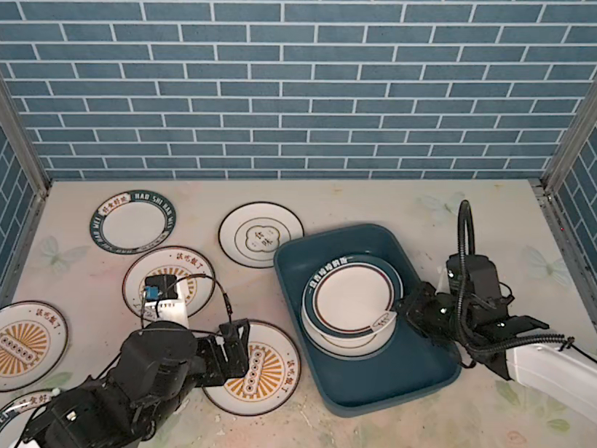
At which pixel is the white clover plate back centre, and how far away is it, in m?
(250, 234), 1.142 m
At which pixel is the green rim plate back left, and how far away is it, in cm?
(129, 221), 116.7 cm
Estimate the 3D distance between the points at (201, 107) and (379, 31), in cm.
39.2
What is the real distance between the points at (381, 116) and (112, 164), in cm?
62.7
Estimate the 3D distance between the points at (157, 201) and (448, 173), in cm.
68.6
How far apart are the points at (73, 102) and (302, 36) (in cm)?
49.5
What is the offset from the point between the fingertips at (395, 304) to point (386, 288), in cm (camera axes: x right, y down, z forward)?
-0.7, -2.3, 4.1
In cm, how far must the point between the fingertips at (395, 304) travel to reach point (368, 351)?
9.9
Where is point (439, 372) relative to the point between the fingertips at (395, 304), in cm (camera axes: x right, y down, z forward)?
7.8, 12.0, 0.9
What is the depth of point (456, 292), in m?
0.736
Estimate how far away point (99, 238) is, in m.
1.130
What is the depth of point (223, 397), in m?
0.908
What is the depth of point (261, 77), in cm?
108.0
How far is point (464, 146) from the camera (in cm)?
120.6
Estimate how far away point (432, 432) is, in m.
0.877
